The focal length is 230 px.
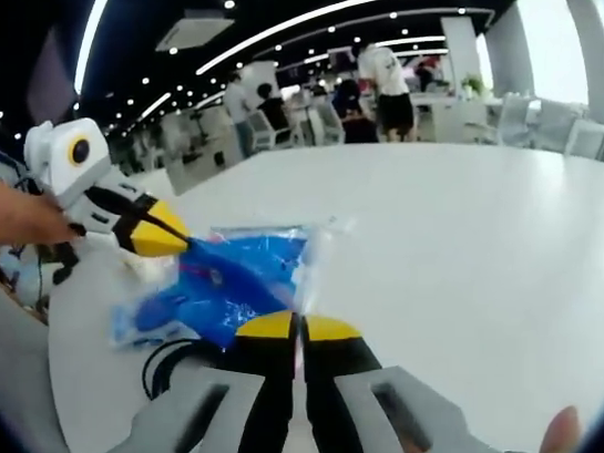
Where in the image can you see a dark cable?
(164, 368)

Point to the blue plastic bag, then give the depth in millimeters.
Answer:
(225, 281), 165 millimeters

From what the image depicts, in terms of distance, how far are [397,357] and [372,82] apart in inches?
102.31

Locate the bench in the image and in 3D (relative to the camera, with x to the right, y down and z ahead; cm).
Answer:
(469,237), at (25.2, 2.1, 29.0)

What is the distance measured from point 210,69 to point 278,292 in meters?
5.844

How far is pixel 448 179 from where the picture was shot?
0.461 metres

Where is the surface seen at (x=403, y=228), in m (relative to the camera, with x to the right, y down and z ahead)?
(0.165, 0.005, 0.358)

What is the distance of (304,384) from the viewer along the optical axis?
0.183 meters

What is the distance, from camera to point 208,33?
2416mm

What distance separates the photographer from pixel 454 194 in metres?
0.404

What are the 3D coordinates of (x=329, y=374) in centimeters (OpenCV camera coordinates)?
(0.9, 4.8, 6.5)

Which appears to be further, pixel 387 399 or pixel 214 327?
pixel 214 327

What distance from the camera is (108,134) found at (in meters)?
3.732

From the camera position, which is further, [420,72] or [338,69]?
[420,72]

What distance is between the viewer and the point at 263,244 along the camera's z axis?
0.176m

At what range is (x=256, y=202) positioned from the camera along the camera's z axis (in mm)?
600

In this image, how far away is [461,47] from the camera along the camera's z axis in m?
2.966

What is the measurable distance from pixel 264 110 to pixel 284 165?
7.175 ft

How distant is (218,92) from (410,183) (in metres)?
5.476

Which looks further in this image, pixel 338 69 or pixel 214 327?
pixel 338 69
